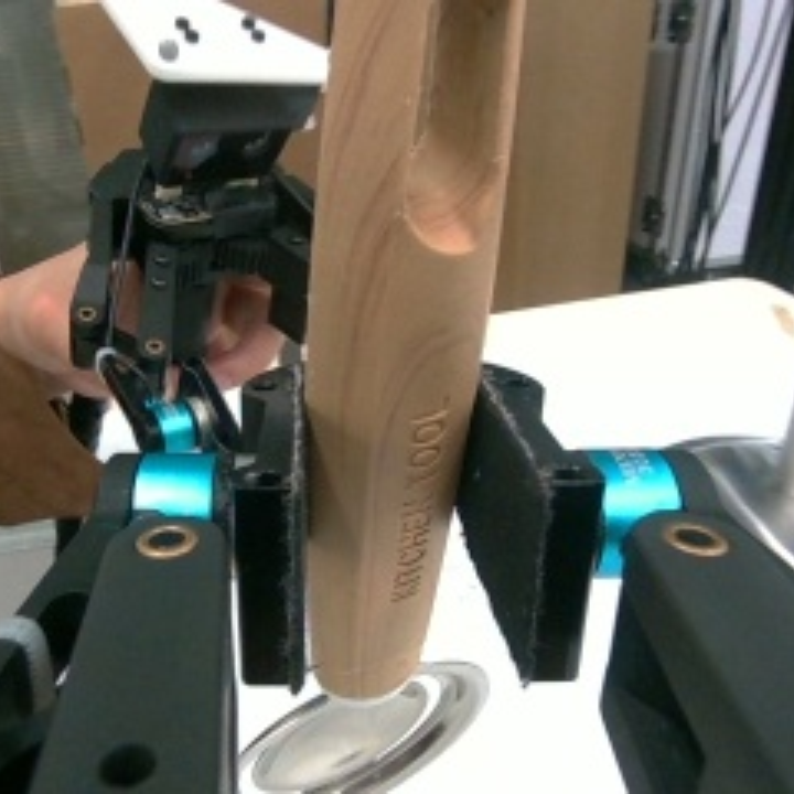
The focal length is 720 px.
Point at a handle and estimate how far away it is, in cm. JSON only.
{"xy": [405, 249], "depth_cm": 7.9}
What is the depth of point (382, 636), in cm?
12.1
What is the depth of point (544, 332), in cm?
57.5
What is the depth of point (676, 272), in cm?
133.5
